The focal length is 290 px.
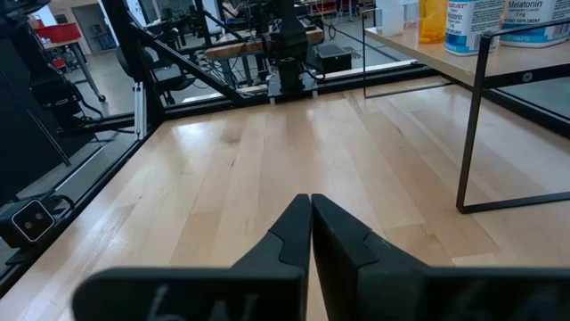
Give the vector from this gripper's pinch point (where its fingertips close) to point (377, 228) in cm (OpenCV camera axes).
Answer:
(9.1, 5.5, 20.1)

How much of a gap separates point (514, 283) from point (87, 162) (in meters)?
3.355

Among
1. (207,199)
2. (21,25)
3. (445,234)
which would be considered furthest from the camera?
(21,25)

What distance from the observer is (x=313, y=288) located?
0.260 m

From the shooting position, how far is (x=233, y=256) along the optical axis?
0.310 meters

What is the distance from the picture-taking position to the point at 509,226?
281 millimetres

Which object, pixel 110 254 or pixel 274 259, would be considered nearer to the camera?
pixel 274 259

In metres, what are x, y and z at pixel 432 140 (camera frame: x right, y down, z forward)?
(0.234, -0.032, 0.448)

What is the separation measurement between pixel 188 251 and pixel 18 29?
639mm

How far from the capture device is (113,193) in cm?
47.6

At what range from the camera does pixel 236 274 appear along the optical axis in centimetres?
3.5

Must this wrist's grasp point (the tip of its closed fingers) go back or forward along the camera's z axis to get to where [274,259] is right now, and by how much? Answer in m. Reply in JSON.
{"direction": "back", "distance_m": 0.048}

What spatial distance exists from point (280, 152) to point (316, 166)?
0.083m

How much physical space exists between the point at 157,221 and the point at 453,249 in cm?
35.1

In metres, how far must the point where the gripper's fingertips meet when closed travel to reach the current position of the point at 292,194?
0.280

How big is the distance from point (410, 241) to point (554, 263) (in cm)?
11.2

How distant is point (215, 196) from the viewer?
416 millimetres

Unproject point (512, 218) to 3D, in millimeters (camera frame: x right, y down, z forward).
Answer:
(234, 59, 289)

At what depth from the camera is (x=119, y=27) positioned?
0.636m

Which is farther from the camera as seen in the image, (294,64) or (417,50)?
(294,64)

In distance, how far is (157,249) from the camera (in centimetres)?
33.9

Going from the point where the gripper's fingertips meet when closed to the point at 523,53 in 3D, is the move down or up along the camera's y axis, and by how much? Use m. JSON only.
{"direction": "up", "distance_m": 0.121}

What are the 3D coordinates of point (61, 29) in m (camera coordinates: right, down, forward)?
(-2.410, -1.427, 3.107)

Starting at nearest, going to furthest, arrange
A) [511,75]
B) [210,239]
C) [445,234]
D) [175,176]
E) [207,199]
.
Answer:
[511,75]
[445,234]
[210,239]
[207,199]
[175,176]

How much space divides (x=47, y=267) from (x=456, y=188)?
1.650 feet

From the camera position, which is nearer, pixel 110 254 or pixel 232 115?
pixel 110 254

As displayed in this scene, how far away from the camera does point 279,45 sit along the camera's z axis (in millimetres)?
656
